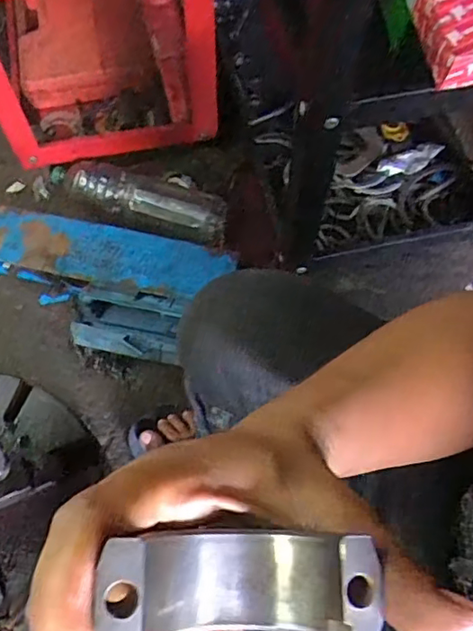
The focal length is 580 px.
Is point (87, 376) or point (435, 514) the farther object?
point (87, 376)

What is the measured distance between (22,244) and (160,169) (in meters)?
0.313

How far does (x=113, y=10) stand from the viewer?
0.860m

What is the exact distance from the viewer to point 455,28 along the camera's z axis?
63.5cm

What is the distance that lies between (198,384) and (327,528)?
0.791ft

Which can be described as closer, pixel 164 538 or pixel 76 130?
pixel 164 538

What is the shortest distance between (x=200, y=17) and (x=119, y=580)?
34.38 inches

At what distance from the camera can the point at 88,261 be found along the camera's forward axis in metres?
0.918

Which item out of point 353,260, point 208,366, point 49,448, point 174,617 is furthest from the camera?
point 353,260

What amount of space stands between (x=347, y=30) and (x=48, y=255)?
55.5cm

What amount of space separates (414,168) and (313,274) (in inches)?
10.33

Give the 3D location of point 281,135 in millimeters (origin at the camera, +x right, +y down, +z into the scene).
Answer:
(79, -322, 1072)

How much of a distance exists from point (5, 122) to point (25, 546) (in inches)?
25.08

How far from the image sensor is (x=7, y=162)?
1058 millimetres

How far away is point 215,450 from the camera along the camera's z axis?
0.202 meters

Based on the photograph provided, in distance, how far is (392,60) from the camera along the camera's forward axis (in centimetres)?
70.3

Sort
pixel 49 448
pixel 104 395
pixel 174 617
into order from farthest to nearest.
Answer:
pixel 104 395 → pixel 49 448 → pixel 174 617

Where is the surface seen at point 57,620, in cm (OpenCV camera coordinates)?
(-4.4, 7.5, 13.6)

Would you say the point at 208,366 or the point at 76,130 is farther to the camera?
the point at 76,130

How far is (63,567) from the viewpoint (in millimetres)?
143

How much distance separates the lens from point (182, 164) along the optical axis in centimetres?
111.9

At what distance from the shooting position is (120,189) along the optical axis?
3.165 feet

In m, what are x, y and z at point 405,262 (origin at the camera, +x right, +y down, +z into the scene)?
(0.281, -0.088, 0.993)
